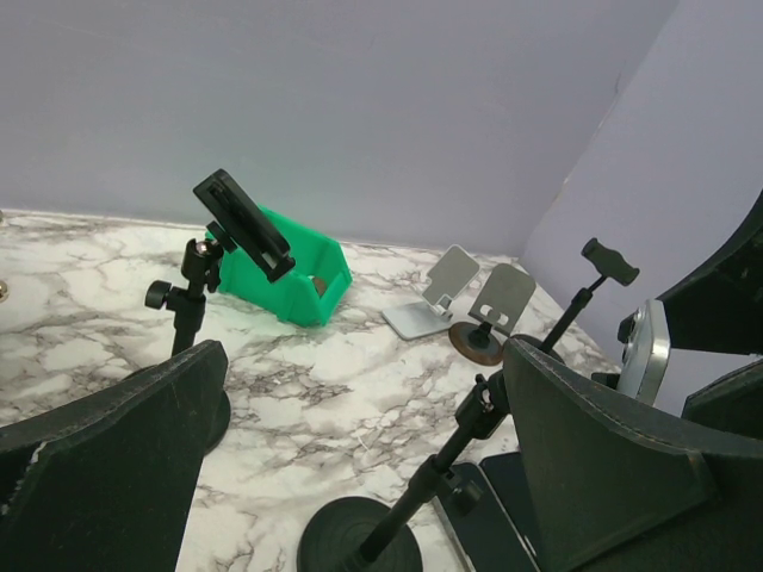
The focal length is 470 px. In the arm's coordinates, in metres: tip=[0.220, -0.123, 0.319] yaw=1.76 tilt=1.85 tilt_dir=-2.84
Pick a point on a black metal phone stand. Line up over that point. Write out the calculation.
Black metal phone stand: at (355, 535)
Where the gripper would land: below the image
Gap right in the image ≈ 0.089 m
Gap up in the image ≈ 0.110 m
Image right, in the arm's axes = (cos(yaw), sin(yaw)) = (cos(1.76), sin(1.76)) = (-0.188, 0.982)
Image up, in the arm's axes = (-sin(yaw), cos(yaw)) = (-0.982, -0.188)
Move = gap right × image right + gap up × image up = 0.089 × (-0.188, 0.982) + 0.110 × (-0.982, -0.188) = (-0.125, 0.067) m
Goal = tip + move = (0.220, -0.123) + (-0.125, 0.067) = (0.095, -0.056) m
Length of the move = √((-0.125)² + 0.067²) = 0.142 m
Lined up already (within 0.02 m)? 0.142 ≥ 0.02, so no
